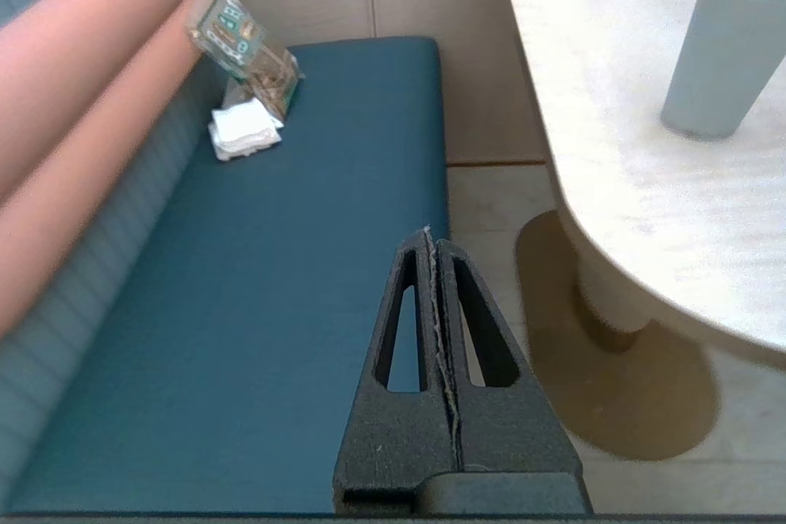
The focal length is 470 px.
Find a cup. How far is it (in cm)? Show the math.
Location: (725, 65)
Opposite edges: (688, 26), (768, 80)
Span in the image = sqrt((768 - 688)^2 + (80 - 26)^2) = 97 px
Actual span: about 7.4 cm
Depth = focal length * actual span / span in the image = 470 * 7.4 / 97 = 35.9 cm
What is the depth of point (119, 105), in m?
0.689
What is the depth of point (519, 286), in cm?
125.5
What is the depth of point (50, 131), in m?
0.576
